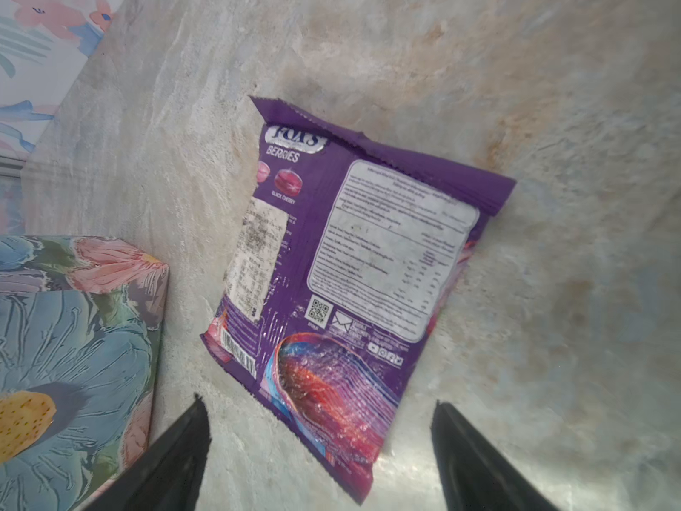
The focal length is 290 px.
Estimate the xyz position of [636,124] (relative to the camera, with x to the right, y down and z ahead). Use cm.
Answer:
(10.2, -4.3, 10.7)

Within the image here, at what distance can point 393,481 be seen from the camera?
0.495 ft

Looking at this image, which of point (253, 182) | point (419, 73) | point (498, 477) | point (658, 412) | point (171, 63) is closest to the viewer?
point (498, 477)

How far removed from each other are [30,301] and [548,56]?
0.969 feet

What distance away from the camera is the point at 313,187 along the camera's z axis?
0.140 metres

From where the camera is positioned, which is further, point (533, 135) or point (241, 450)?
point (241, 450)

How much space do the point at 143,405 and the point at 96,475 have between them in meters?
0.052

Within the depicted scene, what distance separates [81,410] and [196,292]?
107mm

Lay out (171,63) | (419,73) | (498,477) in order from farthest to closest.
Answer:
1. (171,63)
2. (419,73)
3. (498,477)

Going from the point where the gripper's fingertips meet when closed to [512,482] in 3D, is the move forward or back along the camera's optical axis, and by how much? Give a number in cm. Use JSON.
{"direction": "back", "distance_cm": 3.1}

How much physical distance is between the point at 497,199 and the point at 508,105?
1.49 inches

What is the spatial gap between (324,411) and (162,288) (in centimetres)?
18.8

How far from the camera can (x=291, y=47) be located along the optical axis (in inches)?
7.13

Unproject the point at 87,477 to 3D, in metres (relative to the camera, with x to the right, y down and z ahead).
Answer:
(-0.191, 0.157, 0.203)

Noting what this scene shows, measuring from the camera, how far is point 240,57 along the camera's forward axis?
0.204m

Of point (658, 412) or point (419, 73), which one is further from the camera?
point (419, 73)

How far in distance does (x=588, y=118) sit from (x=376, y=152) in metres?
0.078

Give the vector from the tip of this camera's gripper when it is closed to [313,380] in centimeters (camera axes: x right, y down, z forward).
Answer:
(-0.7, 0.8, 5.0)

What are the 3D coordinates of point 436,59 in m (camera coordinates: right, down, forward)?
(0.044, -0.087, 0.139)

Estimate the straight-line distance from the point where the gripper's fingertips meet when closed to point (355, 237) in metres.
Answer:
0.071

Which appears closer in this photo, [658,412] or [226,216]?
[658,412]

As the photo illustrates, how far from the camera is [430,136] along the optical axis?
0.140 metres

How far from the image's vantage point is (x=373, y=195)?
0.128m

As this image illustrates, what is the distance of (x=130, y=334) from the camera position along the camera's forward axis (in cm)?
21.8

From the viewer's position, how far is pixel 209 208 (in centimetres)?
22.3

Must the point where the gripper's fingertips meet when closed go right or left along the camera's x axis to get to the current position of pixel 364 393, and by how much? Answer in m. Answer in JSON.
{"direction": "right", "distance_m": 0.018}

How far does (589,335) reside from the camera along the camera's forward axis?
0.372 ft
